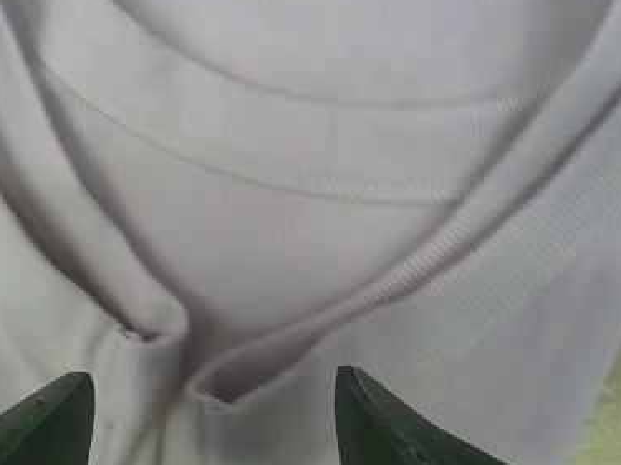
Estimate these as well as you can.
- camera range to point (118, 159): 18.4 cm
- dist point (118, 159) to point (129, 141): 0.6 cm
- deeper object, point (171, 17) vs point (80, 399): Point (171, 17)
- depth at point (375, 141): 18.2 cm
